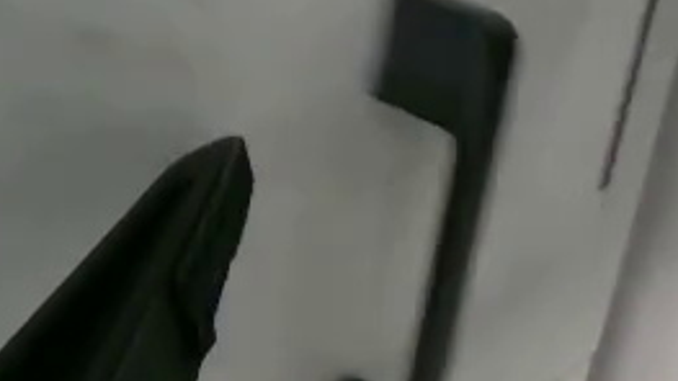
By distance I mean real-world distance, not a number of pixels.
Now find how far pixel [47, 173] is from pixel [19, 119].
0.5 inches
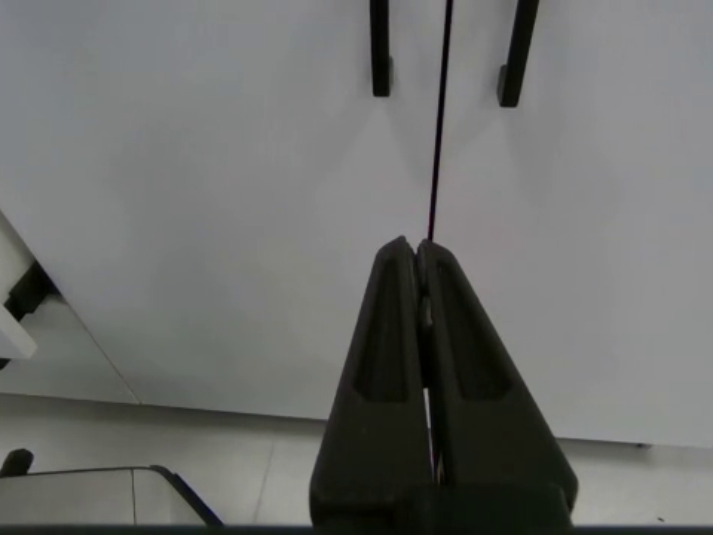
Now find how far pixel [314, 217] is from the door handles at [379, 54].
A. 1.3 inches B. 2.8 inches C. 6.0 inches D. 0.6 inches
C. 6.0 inches
